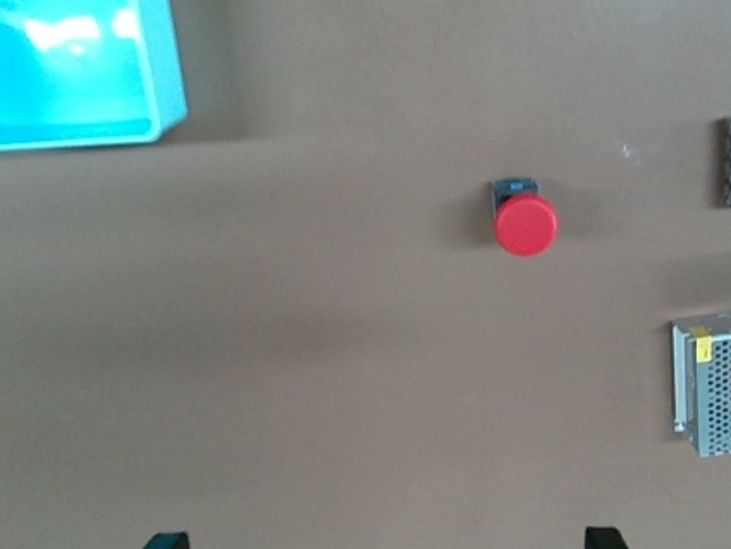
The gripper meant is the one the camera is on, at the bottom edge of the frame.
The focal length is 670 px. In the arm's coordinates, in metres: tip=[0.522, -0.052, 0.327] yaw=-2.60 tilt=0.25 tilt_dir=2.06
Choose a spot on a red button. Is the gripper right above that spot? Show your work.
Red button: pixel (525, 224)
Spot straight below the gripper: (423, 225)
Offset right in the picture ≈ 0.064 m
Offset up in the picture ≈ 0.017 m
Picture right, in the arm's axes = (cos(yaw), sin(yaw)) = (cos(-2.60), sin(-2.60)) = (-0.857, -0.516)
Picture up, in the arm's axes = (-sin(yaw), cos(yaw)) = (0.516, -0.857)
Move = offset right · picture right + offset up · picture up = 0.064 · (-0.857, -0.516) + 0.017 · (0.516, -0.857) = (-0.046, -0.048) m
Target = tip + move = (0.522, -0.052) + (-0.046, -0.048) = (0.476, -0.100) m
Length of the move = √((-0.046)² + (-0.048)²) = 0.066 m
Lined up (within 0.02 m)? 0.066 ≥ 0.02, so no
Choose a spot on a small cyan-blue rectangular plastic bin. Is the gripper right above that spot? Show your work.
Small cyan-blue rectangular plastic bin: pixel (24, 43)
Spot straight below the gripper: (423, 225)
Offset right in the picture ≈ -0.262 m
Offset up in the picture ≈ 0.129 m
Picture right, in the arm's axes = (cos(yaw), sin(yaw)) = (cos(-2.60), sin(-2.60)) = (-0.857, -0.516)
Picture up, in the arm's axes = (-sin(yaw), cos(yaw)) = (0.516, -0.857)
Move = offset right · picture right + offset up · picture up = -0.262 · (-0.857, -0.516) + 0.129 · (0.516, -0.857) = (0.291, 0.025) m
Target = tip + move = (0.522, -0.052) + (0.291, 0.025) = (0.813, -0.027) m
Length of the move = √(0.291² + 0.025²) = 0.292 m
Lined up (within 0.02 m)? 0.292 ≥ 0.02, so no
